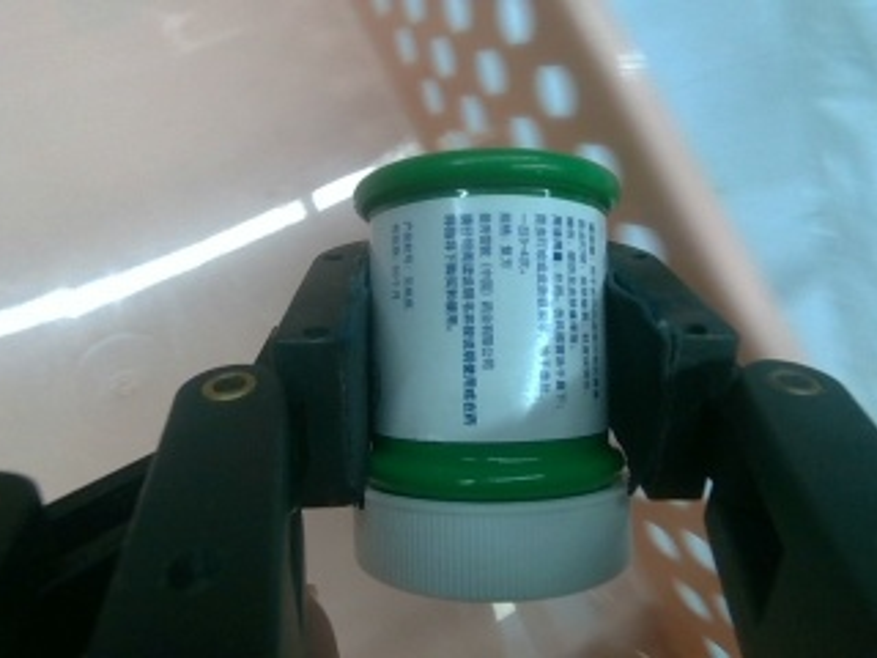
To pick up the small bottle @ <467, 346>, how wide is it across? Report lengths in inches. about 1.2 inches
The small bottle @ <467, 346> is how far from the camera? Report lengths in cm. about 7.2 centimetres
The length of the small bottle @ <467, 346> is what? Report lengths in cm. about 5.7 centimetres
